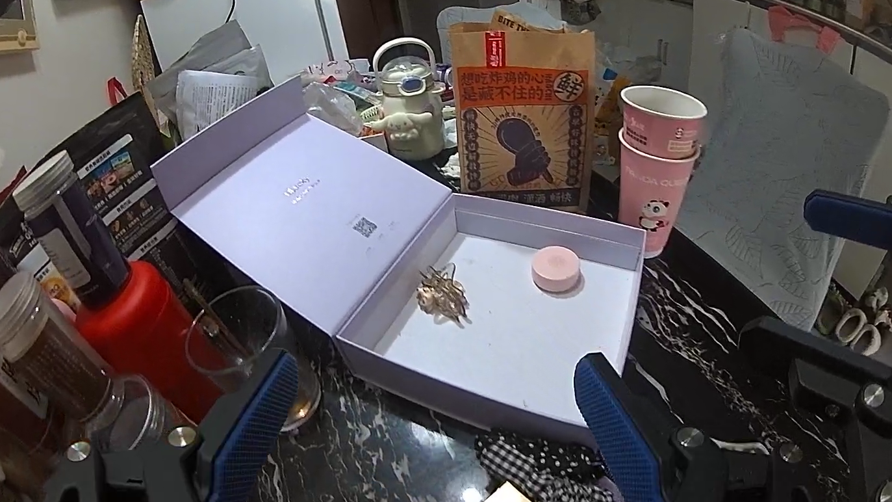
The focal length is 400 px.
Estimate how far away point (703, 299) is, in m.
0.35
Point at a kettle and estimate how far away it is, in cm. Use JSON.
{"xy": [408, 105], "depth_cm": 56.9}
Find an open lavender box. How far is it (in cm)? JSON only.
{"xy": [501, 384], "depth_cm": 32.2}
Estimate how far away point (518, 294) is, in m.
0.40
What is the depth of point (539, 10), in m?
0.70
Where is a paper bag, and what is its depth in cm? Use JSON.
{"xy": [521, 131], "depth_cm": 41.2}
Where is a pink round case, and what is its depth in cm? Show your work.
Position in the image: (555, 268)
Opposite edges: (531, 270), (581, 270)
Apparent size = 581 - 531 = 50 px
Physical size ≈ 5.1 cm
Distance = focal length × physical size / apparent size = 400 × 5.1 / 50 = 40.8 cm
